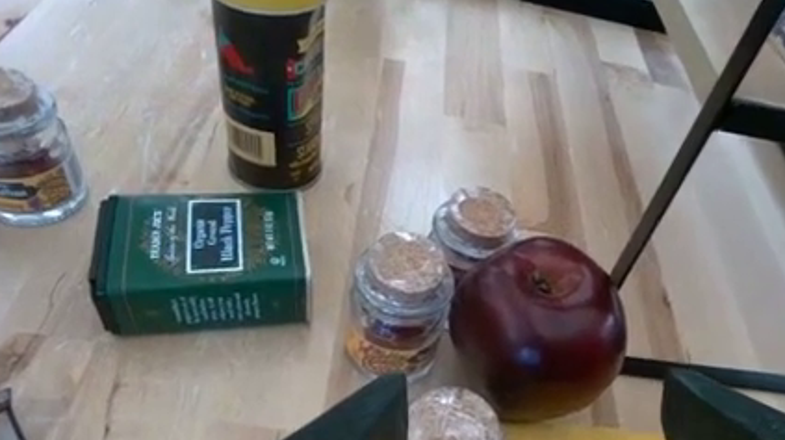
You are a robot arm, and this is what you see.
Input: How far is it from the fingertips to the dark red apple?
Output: approx. 0.104 metres
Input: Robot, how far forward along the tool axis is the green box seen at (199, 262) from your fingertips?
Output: approx. 0.134 metres
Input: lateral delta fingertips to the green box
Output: 0.123 metres left
